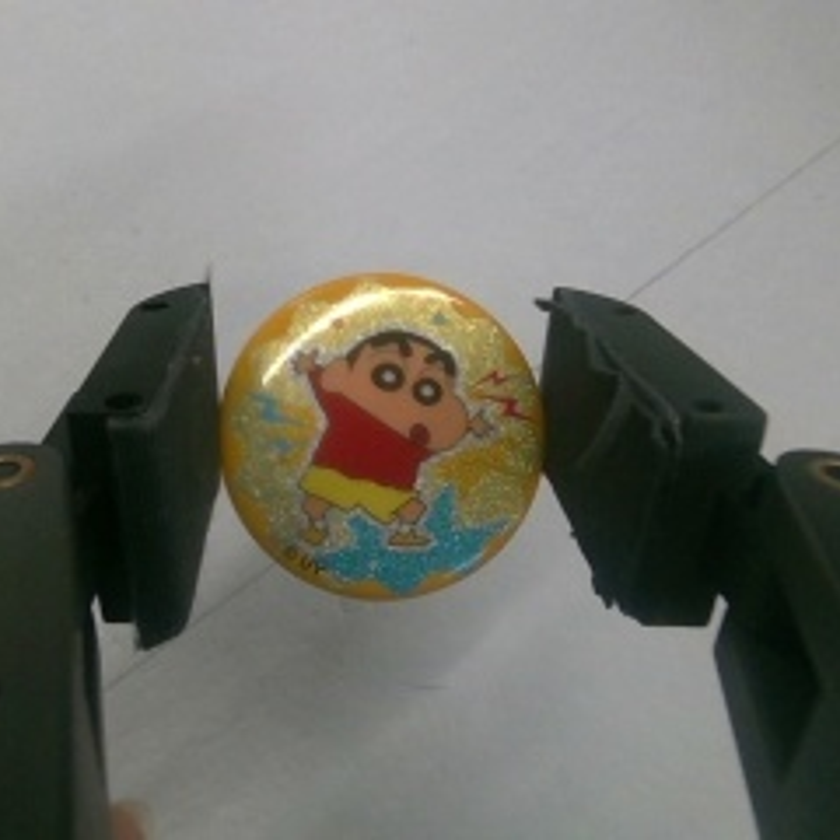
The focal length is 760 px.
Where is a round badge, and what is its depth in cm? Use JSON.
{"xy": [383, 425], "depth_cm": 9.3}
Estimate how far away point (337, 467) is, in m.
0.09
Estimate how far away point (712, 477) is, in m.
0.08
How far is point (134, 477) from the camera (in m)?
0.08
